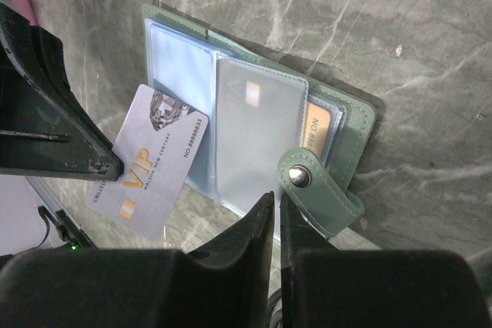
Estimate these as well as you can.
If a robot sorting these two by position mixed up its rule and ordered them left-to-right instead of right-to-left, which comes first, the thin credit card at (156, 143) or the grey card at (262, 97)?
(1) the thin credit card
(2) the grey card
1

The thin credit card at (156, 143) should sit in the middle of the final image. Adding canvas is not allowed, only trimming: which side, left or right?
(1) right
(2) left
1

